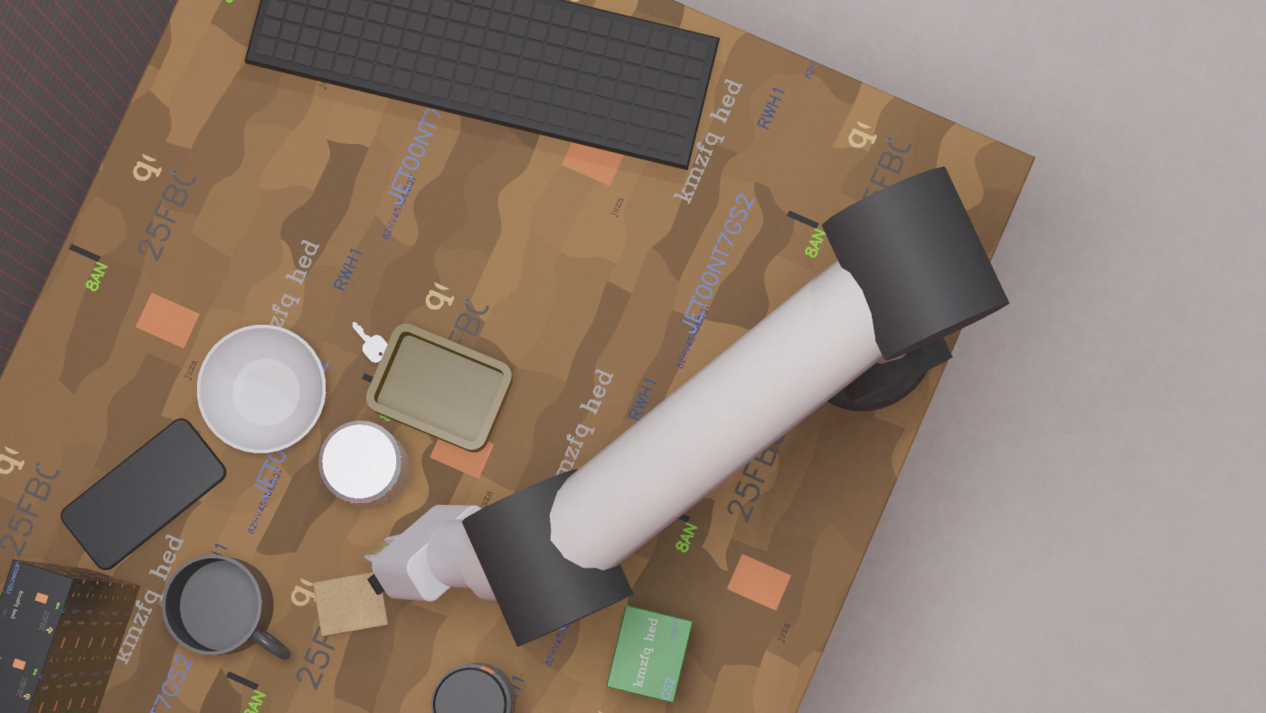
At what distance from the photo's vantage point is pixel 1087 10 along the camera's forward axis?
3263mm

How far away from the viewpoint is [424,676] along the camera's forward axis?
2.378 metres

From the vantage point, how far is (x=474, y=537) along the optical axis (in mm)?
2006

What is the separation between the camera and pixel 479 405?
2402 millimetres

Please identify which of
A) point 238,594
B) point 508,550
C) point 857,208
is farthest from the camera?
point 238,594

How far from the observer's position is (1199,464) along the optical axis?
10.502ft

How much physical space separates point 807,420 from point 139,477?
0.628 metres

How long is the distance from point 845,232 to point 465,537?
17.05 inches

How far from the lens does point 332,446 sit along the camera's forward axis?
2.290m

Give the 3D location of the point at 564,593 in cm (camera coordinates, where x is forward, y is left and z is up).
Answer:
(197.3, 5.3, -18.3)

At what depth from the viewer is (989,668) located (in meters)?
3.171

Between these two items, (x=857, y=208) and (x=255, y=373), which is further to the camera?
(x=255, y=373)

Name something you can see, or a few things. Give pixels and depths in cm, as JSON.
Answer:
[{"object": "key", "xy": [372, 345], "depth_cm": 240.8}, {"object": "mug", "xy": [220, 607], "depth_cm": 237.9}]

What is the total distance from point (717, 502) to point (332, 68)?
0.550 m

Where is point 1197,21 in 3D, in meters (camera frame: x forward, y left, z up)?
(3.263, -0.722, 0.428)

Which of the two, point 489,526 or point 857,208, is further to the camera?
point 489,526

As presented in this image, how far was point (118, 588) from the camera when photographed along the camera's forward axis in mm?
2286

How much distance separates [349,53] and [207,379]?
1.105 feet
